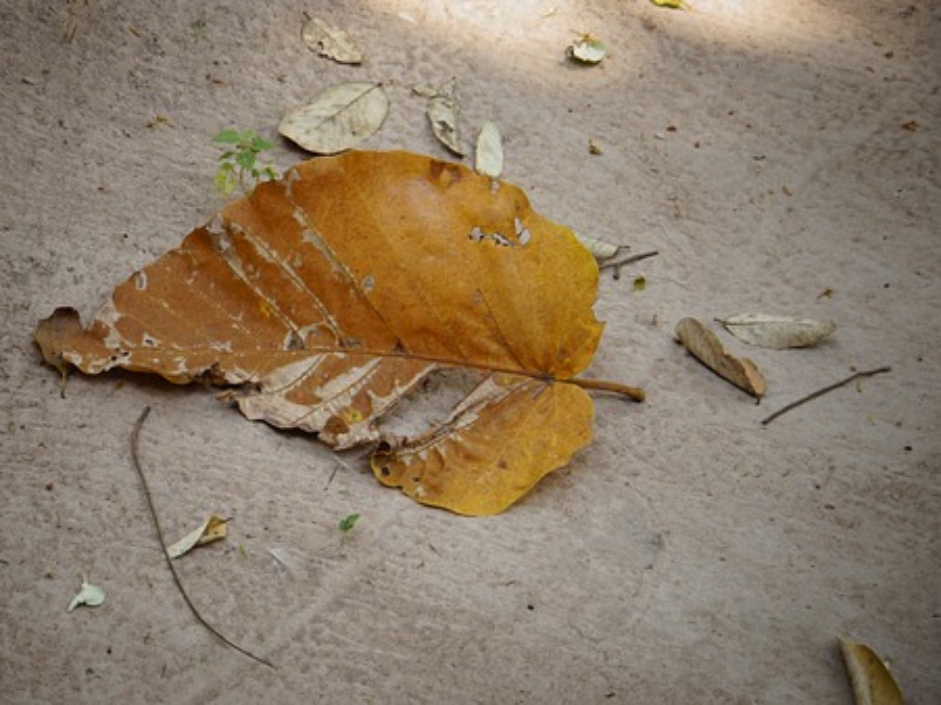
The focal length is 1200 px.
1. Distance of the thin twig at <165, 543> from the lens?
14.2 inches
2. whether pixel <739, 501> is farther from the viewer than pixel <660, 284>
(Y/N)
N
3. The small white leaf fragment at <777, 330> — depth?
17.6 inches
